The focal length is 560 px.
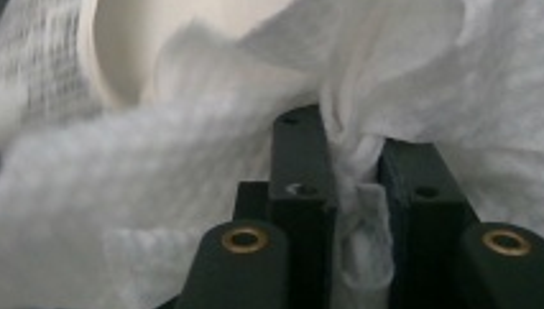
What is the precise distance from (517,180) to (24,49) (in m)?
0.13

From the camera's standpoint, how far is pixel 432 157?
0.09m

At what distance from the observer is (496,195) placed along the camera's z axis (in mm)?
104

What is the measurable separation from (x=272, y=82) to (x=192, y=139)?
0.059 feet

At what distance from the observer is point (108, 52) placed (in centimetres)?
13.7

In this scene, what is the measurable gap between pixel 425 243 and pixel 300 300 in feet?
0.06

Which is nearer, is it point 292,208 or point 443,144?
point 292,208

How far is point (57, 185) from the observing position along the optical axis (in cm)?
9.7

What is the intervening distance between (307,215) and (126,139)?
4.0 cm

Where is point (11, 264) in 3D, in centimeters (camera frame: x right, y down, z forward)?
(-4.7, 2.0, 10.2)

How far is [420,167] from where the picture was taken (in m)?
0.09

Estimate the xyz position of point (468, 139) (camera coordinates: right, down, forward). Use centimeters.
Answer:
(3.5, -0.3, 9.9)

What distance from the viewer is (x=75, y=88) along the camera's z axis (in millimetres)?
143

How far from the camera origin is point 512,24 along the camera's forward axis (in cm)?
9.4

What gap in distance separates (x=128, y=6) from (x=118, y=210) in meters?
0.06

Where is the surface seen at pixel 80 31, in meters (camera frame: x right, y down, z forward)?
(-0.047, -0.030, 0.136)

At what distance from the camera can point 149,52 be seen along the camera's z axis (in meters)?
0.14

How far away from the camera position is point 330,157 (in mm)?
88

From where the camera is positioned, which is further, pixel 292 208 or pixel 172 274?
pixel 172 274

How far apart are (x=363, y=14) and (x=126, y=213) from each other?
56 mm

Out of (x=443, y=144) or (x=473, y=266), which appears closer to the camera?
(x=473, y=266)
